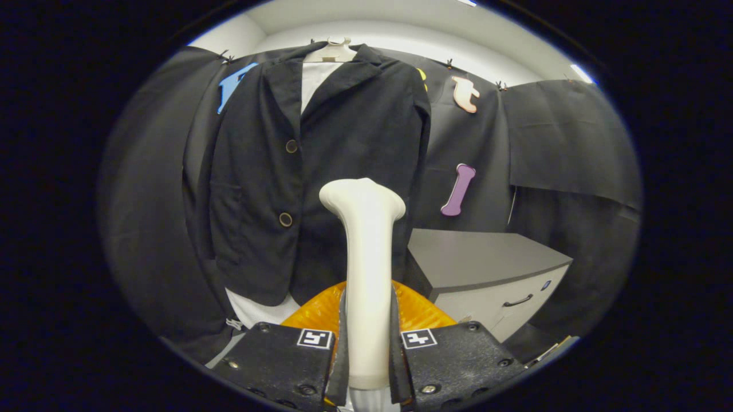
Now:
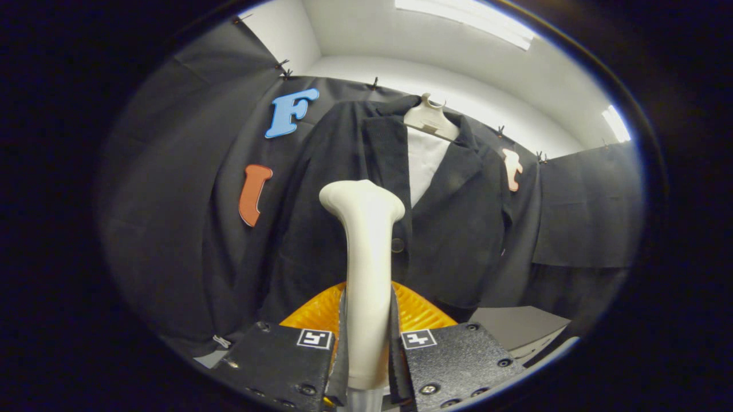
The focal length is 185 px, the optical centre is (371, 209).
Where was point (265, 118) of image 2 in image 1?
[215, 99]
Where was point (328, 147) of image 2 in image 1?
[242, 96]
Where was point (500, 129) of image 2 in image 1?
[449, 62]
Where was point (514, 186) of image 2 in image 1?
[471, 108]
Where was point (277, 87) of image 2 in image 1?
[221, 72]
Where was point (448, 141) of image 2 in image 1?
[343, 62]
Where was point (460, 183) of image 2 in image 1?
[350, 87]
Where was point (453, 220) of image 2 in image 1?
[348, 116]
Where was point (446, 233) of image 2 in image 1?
[342, 128]
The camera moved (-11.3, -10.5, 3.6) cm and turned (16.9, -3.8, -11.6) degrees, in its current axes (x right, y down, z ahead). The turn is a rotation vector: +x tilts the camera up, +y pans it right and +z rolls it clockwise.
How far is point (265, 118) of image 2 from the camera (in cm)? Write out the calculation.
Same point in image 1: (215, 99)
Lens distortion: too large to triangulate
Estimated depth ≈ 63.8 cm
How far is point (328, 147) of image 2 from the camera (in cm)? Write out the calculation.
Same point in image 1: (242, 96)
Lens distortion: too large to triangulate
Estimated depth ≈ 24.6 cm
